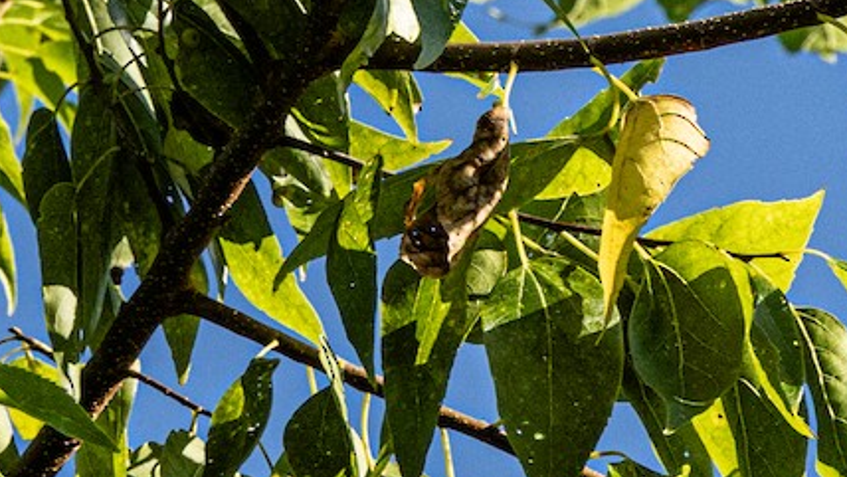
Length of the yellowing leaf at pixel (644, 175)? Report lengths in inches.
It's 2.4 in long.
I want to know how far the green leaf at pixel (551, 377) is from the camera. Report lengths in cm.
Somewhere near 94.7 cm.
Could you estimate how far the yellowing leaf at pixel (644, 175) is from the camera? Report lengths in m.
Estimated at 0.927 m.
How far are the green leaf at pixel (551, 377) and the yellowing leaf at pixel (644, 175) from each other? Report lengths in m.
Straight line: 0.068 m.
